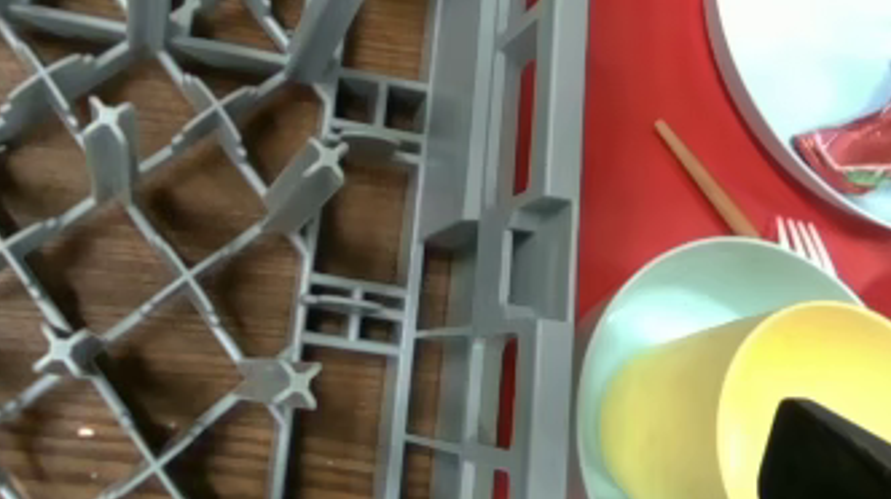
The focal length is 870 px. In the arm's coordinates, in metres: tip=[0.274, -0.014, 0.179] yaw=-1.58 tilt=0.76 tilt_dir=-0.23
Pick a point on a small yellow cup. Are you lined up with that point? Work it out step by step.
Small yellow cup: at (693, 401)
Spot straight below the gripper: (217, 410)
Offset right in the image: about 0.122 m
Offset up in the image: about 0.004 m
Image right, in the arm's axes = (cos(yaw), sin(yaw)) = (cos(-1.58), sin(-1.58)) = (-0.009, -1.000)
Image up, in the arm's axes = (-sin(yaw), cos(yaw)) = (1.000, -0.009)
Move = offset right * image right + offset up * image up = 0.122 * (-0.009, -1.000) + 0.004 * (1.000, -0.009) = (0.003, -0.122) m
Goal = tip + move = (0.274, -0.014) + (0.003, -0.122) = (0.277, -0.136) m
Distance to move = sqrt(0.003^2 + (-0.122)^2) = 0.122 m
Lined up (within 0.02 m)? 0.122 >= 0.02, so no
